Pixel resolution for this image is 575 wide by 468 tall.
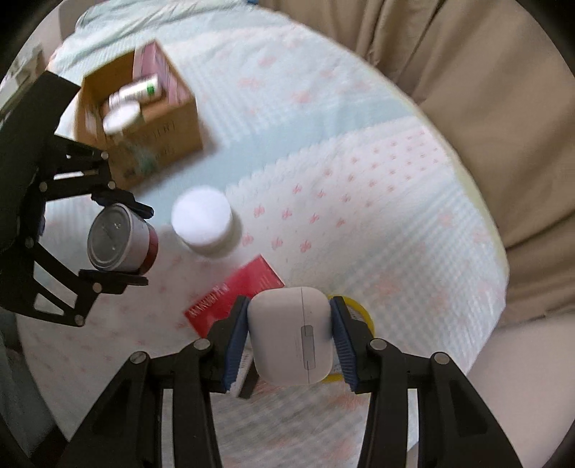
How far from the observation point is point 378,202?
316mm

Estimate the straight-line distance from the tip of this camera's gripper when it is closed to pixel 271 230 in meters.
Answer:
0.155

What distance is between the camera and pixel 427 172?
0.362 m

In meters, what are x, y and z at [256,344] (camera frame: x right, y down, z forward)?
(-0.015, 0.047, 0.097)

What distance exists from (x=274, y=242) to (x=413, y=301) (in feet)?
0.724

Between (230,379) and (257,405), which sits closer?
(230,379)

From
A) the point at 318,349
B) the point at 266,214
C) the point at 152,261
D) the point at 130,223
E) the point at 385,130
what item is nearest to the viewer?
the point at 318,349

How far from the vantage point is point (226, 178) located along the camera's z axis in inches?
11.04

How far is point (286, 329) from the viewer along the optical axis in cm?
9.5

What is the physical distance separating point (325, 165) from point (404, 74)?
60.5 centimetres

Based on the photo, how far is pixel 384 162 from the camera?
34.4 cm

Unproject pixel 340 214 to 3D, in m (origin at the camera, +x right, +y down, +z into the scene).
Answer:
(0.073, -0.043, 0.297)

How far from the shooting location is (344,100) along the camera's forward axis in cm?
37.7

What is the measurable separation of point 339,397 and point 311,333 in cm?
20.6

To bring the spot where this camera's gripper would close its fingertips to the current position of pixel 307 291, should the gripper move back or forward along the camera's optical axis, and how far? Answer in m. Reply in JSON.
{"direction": "back", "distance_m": 0.027}

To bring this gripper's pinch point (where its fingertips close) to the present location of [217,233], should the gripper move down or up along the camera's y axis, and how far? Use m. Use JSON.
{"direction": "up", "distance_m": 0.049}

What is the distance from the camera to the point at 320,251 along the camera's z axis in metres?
0.277

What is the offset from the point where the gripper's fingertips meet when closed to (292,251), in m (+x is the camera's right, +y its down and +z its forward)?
(0.005, -0.029, 0.140)

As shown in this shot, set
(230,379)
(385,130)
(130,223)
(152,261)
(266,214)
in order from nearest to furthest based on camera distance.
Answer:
(230,379)
(130,223)
(152,261)
(266,214)
(385,130)

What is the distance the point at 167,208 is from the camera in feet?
0.830

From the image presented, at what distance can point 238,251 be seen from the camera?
257 mm

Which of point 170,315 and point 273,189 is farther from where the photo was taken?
point 273,189

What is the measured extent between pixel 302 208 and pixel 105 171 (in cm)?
23.4

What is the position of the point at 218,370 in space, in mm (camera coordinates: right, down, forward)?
(-23, 42, 62)

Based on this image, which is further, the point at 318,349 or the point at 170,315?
the point at 170,315

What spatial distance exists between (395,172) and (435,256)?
0.163 metres

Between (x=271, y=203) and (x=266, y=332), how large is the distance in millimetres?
210
